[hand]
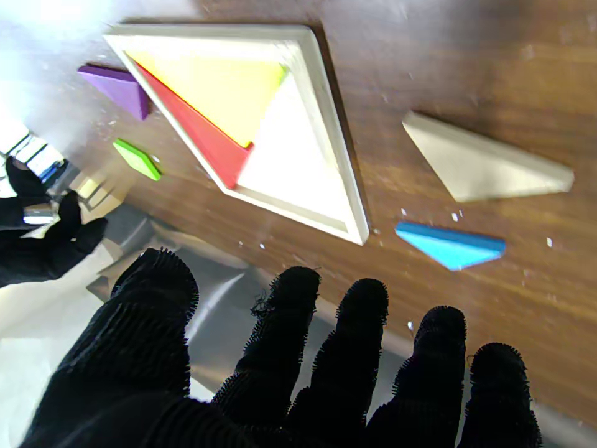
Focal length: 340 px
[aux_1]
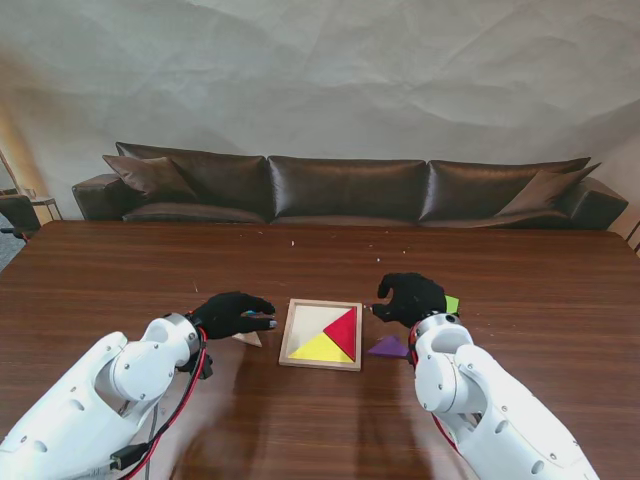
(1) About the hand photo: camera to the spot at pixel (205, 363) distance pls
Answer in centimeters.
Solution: about 56.9 centimetres
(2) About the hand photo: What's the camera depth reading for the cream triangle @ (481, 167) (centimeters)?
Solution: about 14.6 centimetres
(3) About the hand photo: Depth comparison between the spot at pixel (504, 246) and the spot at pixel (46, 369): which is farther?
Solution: the spot at pixel (46, 369)
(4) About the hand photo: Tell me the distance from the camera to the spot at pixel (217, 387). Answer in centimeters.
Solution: about 53.7 centimetres
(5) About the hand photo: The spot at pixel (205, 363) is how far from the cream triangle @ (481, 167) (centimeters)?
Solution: about 54.9 centimetres
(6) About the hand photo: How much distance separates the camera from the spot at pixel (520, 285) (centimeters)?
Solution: about 21.3 centimetres
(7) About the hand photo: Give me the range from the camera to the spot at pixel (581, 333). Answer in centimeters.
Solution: about 21.5 centimetres
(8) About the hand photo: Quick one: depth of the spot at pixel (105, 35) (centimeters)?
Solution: about 23.6 centimetres
